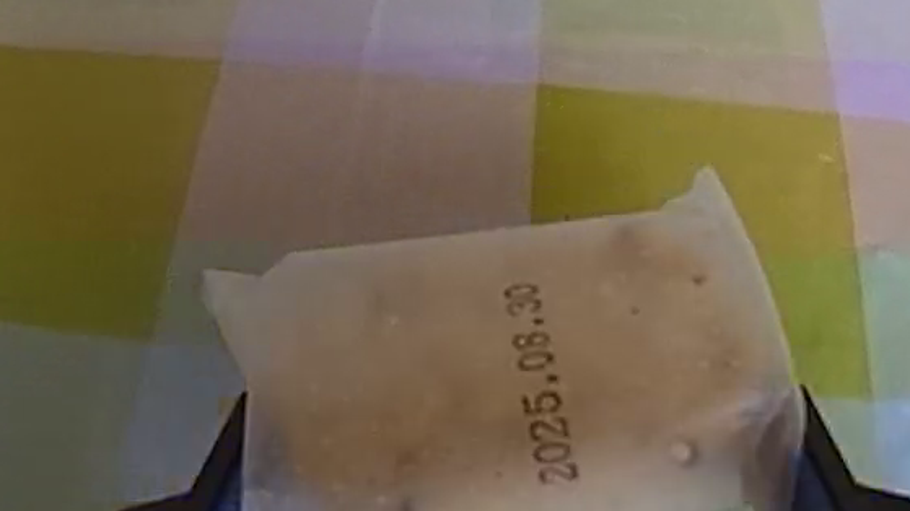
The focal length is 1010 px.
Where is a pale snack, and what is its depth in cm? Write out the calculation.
Pixel: (453, 399)
Opposite edges: (244, 450), (784, 343)
Span in the image = sqrt((784 - 244)**2 + (450 - 343)**2) = 550 px
Physical span ~ 5.8 cm
Distance = focal length * physical span / span in the image = 1010 * 5.8 / 550 = 10.7 cm
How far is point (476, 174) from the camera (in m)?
0.165
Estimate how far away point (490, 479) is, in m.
0.096
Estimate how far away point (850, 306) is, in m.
0.157
